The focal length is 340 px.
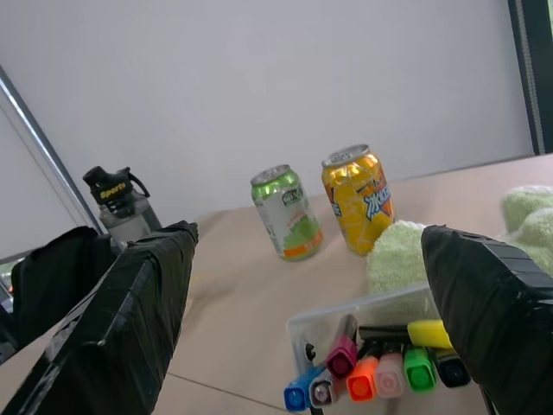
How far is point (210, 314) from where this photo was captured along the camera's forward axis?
382mm

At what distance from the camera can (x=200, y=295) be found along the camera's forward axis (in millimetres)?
428

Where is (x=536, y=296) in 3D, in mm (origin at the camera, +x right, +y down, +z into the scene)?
(46, 16, 58)

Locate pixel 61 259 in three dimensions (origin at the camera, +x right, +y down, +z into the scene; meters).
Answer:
(-0.544, 0.137, 0.870)

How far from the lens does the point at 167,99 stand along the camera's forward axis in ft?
2.641

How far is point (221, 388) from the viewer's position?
274 millimetres

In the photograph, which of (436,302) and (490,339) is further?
(436,302)

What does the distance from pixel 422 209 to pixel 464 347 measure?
13.36 inches

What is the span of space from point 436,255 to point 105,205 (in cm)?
56.0

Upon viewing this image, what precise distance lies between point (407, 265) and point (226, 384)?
172 millimetres

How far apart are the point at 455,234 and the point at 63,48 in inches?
41.39

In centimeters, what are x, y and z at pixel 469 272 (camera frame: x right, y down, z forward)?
(4.4, 1.5, 7.5)

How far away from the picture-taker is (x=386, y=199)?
0.328 m

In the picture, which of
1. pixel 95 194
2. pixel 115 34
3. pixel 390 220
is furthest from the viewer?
pixel 115 34

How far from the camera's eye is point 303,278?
0.376 meters

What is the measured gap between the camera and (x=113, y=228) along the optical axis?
562 mm

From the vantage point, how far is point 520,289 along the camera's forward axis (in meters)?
0.061

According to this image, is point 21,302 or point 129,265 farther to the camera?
point 21,302

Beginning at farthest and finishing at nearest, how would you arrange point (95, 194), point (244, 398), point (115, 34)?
point (115, 34), point (95, 194), point (244, 398)

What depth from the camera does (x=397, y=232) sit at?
28.9 centimetres

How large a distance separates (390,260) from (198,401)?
0.625 feet

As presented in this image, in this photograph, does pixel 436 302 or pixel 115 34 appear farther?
pixel 115 34

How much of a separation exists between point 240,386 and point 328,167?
0.700 ft
